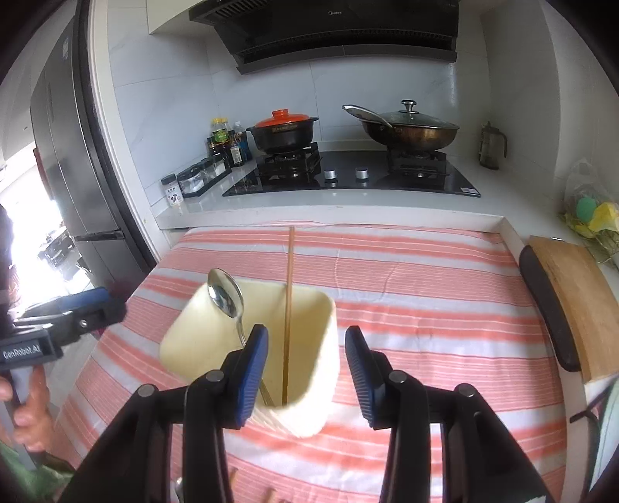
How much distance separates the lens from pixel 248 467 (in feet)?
0.644

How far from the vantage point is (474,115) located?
660 millimetres

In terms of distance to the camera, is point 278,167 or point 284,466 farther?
point 278,167

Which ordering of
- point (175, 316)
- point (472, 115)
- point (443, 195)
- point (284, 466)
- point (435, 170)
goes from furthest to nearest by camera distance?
point (472, 115)
point (435, 170)
point (443, 195)
point (175, 316)
point (284, 466)

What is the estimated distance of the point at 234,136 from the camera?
921mm

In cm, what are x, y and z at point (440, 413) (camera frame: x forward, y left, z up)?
(6.4, -4.9, -5.3)

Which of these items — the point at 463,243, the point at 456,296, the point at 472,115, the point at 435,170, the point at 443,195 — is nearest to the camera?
the point at 456,296

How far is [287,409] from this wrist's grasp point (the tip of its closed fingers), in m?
0.068

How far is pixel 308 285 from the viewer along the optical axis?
0.419 metres

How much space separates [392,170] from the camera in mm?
648

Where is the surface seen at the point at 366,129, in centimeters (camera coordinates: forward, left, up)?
(64.2, -19.0, 43.6)

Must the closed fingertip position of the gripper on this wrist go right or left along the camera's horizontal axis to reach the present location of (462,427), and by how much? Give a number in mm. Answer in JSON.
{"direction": "right", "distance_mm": 49}

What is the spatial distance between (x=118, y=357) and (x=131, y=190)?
0.521 m

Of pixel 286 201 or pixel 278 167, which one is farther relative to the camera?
pixel 278 167

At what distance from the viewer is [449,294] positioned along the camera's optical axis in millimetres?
345

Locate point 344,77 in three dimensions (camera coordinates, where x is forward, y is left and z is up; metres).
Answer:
(0.741, -0.158, 0.783)

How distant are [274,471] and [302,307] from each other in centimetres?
19.8

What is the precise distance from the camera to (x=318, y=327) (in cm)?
25.0

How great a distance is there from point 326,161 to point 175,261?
0.604m

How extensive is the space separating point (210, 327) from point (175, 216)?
0.564 metres

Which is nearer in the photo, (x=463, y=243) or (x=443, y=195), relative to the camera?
(x=463, y=243)

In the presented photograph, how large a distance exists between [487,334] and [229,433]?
38.5cm

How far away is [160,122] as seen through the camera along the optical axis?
626 mm

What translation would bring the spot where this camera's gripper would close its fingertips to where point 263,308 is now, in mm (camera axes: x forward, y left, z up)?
(141, 50, -11)

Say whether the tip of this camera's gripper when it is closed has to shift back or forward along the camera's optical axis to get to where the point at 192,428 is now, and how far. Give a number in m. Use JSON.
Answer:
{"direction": "back", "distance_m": 0.078}

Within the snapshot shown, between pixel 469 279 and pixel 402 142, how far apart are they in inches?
16.47

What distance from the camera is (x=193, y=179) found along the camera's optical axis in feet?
2.401
